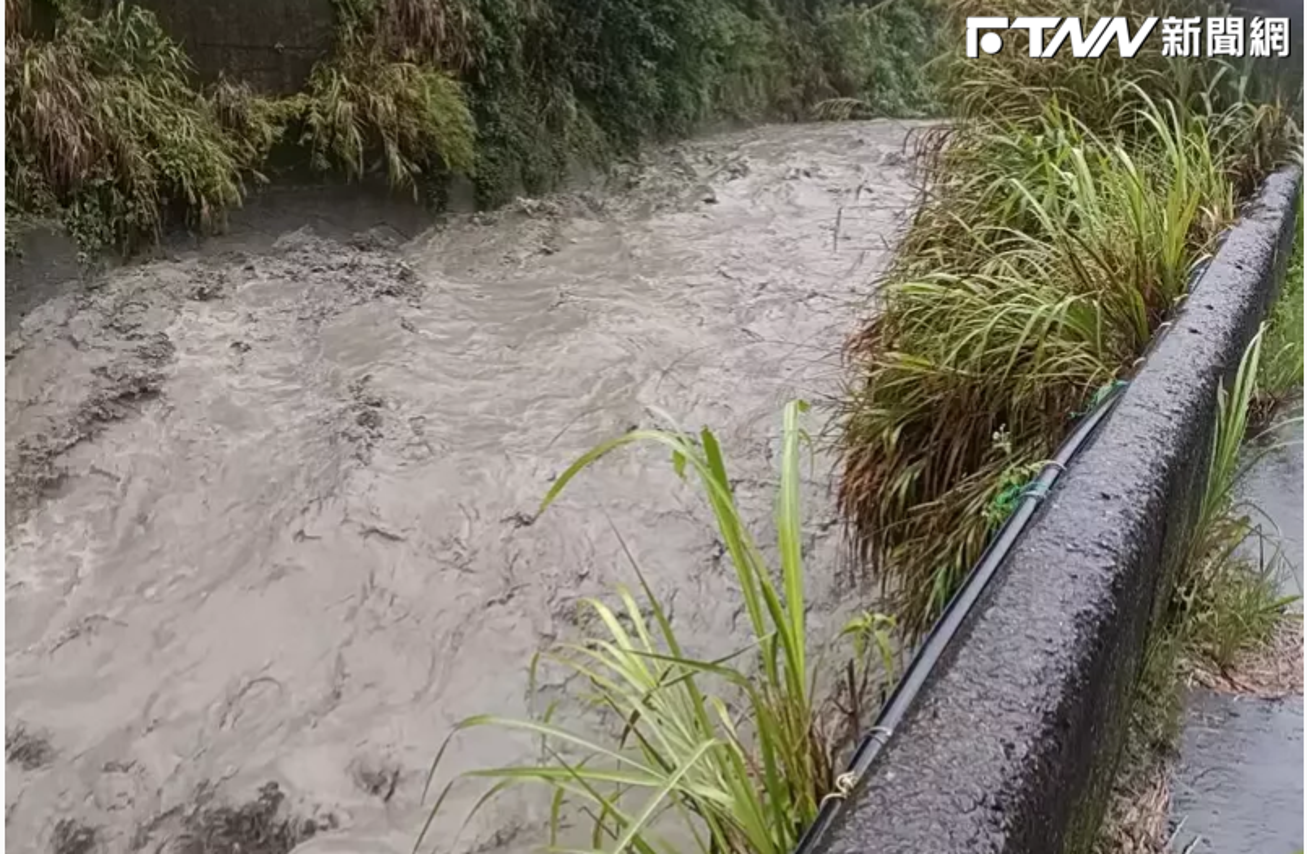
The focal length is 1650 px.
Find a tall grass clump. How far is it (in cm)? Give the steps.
Location: (1221, 539)
Opposite edges: (1221, 669), (1263, 325)
Span in the image = sqrt((1263 - 1221)^2 + (669 - 325)^2) = 347 px
Actual span: about 80.0 cm
Depth = focal length * actual span / span in the image = 1650 * 80.0 / 347 = 380.4 cm
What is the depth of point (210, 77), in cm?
511.3
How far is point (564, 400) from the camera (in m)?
4.705
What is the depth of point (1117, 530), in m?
3.182
